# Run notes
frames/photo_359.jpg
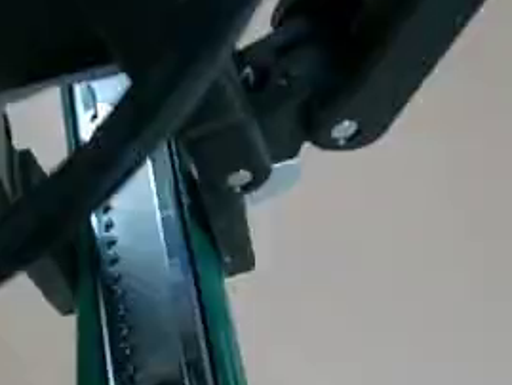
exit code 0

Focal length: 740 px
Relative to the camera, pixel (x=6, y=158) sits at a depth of 12 centimeters.
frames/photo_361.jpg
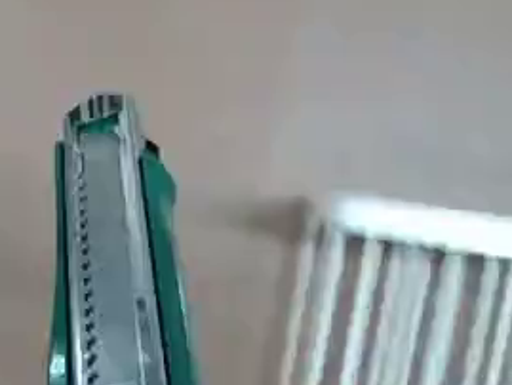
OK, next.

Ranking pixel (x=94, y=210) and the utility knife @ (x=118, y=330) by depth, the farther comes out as pixel (x=94, y=210).
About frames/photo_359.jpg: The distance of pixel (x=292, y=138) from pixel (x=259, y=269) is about 44 centimeters.
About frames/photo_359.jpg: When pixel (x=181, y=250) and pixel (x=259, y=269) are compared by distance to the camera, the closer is pixel (x=181, y=250).
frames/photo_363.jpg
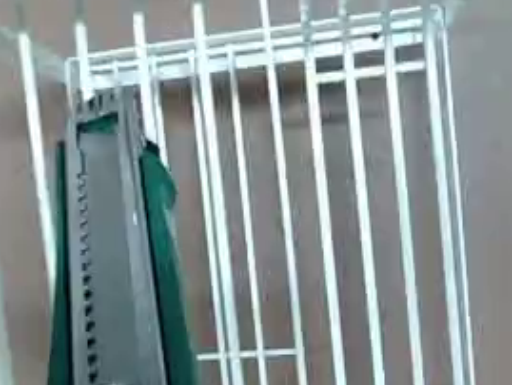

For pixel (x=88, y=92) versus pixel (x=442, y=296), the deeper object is pixel (x=442, y=296).
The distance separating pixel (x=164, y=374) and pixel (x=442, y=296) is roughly 27 centimeters.
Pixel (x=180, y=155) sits 38 centimeters from the camera.
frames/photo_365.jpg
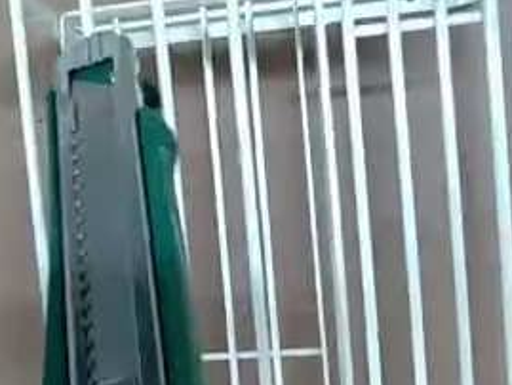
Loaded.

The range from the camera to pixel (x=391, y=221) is 34 centimeters.
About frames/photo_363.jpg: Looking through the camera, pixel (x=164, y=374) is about 14 centimeters away.
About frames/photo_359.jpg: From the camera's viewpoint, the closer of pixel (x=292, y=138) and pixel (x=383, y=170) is pixel (x=292, y=138).
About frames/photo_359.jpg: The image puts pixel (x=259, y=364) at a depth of 55 centimeters.
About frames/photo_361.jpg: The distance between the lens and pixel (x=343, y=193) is 51 centimeters.
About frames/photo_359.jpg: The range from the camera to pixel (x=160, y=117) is 8 centimeters.
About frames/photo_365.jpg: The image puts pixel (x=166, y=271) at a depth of 15 centimeters.
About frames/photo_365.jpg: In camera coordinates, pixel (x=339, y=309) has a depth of 34 centimeters.
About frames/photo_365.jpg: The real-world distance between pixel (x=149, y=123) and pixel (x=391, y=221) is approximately 19 centimeters.
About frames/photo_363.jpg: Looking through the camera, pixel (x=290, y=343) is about 38 centimeters away.
